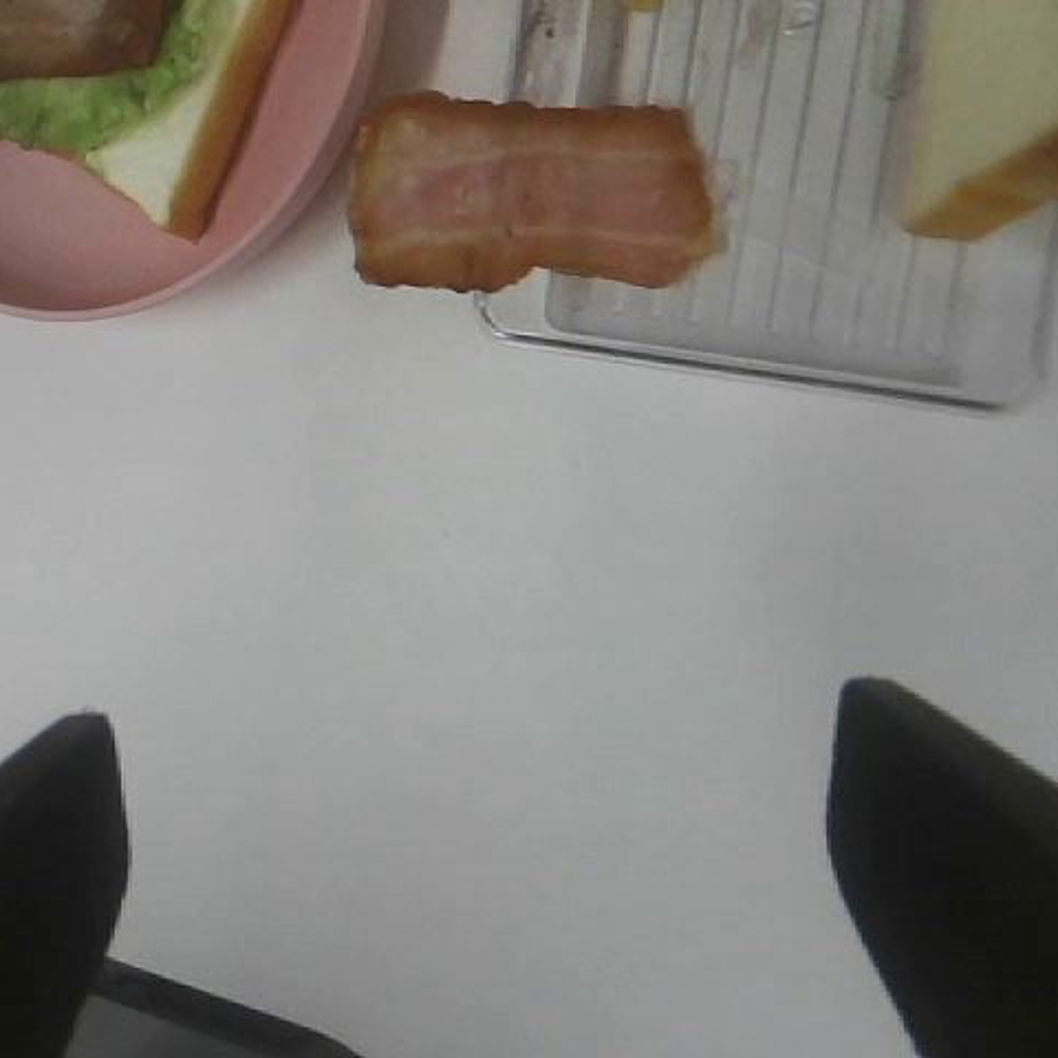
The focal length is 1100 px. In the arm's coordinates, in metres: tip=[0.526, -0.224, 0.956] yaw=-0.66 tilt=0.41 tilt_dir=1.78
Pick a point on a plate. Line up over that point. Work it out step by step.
Plate: at (3, 221)
Going straight down, the gripper lands at: (667, 524)
Offset right in the image ≈ -0.225 m
Offset up in the image ≈ 0.094 m
Image right, in the arm's axes = (cos(yaw), sin(yaw)) = (cos(-0.66), sin(-0.66)) = (0.790, -0.613)
Image up, in the arm's axes = (-sin(yaw), cos(yaw)) = (0.613, 0.790)
Move = offset right * image right + offset up * image up = -0.225 * (0.790, -0.613) + 0.094 * (0.613, 0.790) = (-0.120, 0.212) m
Target = tip + move = (0.526, -0.224) + (-0.120, 0.212) = (0.406, -0.012) m
Length of the move = sqrt((-0.120)^2 + 0.212^2) = 0.244 m
Lined up already (within 0.02 m)? 0.244 >= 0.02, so no
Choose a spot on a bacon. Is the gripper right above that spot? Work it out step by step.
Bacon: at (472, 197)
Going straight down, the gripper lands at: (667, 524)
Offset right in the image ≈ -0.041 m
Offset up in the image ≈ 0.086 m
Image right, in the arm's axes = (cos(yaw), sin(yaw)) = (cos(-0.66), sin(-0.66)) = (0.790, -0.613)
Image up, in the arm's axes = (-sin(yaw), cos(yaw)) = (0.613, 0.790)
Move = offset right * image right + offset up * image up = -0.041 * (0.790, -0.613) + 0.086 * (0.613, 0.790) = (0.020, 0.093) m
Target = tip + move = (0.526, -0.224) + (0.020, 0.093) = (0.546, -0.131) m
Length of the move = sqrt(0.020^2 + 0.093^2) = 0.095 m
Lined up (within 0.02 m)? 0.095 >= 0.02, so no
